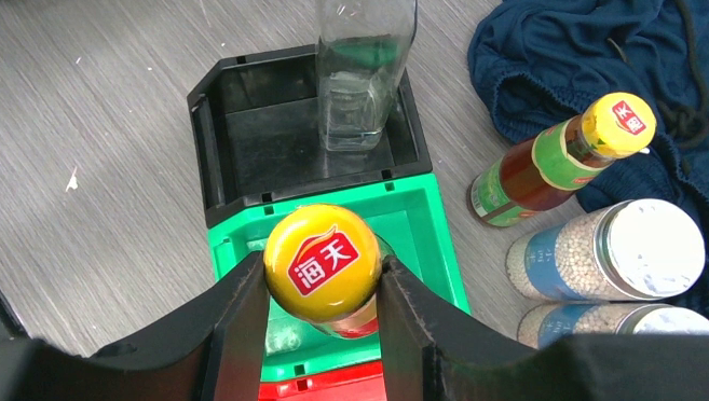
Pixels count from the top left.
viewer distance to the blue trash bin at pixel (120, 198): not in view
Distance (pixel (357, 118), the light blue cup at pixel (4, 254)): not in the image
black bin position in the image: (233, 125)
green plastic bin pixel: (418, 211)
